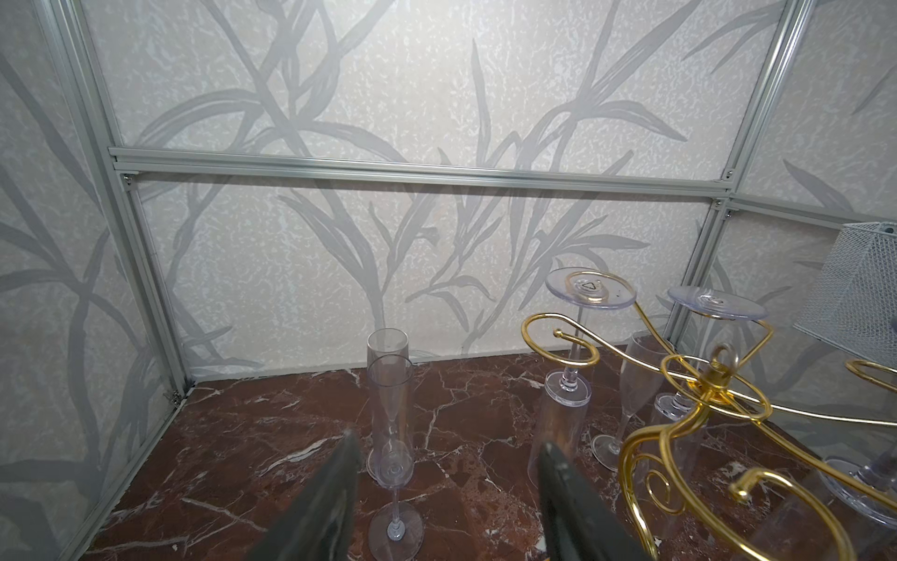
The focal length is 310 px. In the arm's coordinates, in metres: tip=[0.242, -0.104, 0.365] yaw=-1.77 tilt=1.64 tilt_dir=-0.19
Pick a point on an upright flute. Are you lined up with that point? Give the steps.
Upright flute: pixel (390, 413)
Where the gripper would land, going straight down: below the image
Error right in the image ≈ -0.041 m
Error up in the image ≈ 0.179 m
Image right, in the arm's axes = (cos(yaw), sin(yaw)) = (cos(-1.77), sin(-1.77)) = (-0.198, -0.980)
Image up, in the arm's axes = (-sin(yaw), cos(yaw)) = (0.980, -0.198)
Move = error right * image right + error up * image up = -0.041 * (-0.198, -0.980) + 0.179 * (0.980, -0.198) = (0.184, 0.005) m
New position = tip + move = (0.242, -0.104) + (0.184, 0.005) = (0.426, -0.099) m
Distance to move = sqrt(0.184^2 + 0.005^2) = 0.184 m
Lined up (within 0.02 m)? 0.184 >= 0.02, so no
